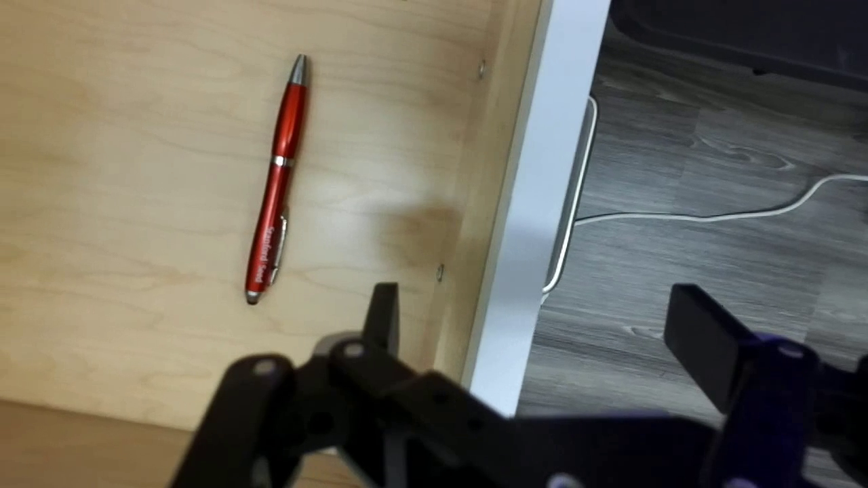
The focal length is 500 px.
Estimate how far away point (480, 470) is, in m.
0.074
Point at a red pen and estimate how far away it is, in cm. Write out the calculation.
Location: (269, 238)
Endpoints: (256, 303), (306, 56)
Apparent size = √((306 - 256)² + (303 - 56)²) = 252 px
Actual size ≈ 13.5 cm
Depth = focal length × actual size / apparent size = 500 × 13.5 / 252 = 26.8 cm
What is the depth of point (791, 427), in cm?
8.4
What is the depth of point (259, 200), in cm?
27.1
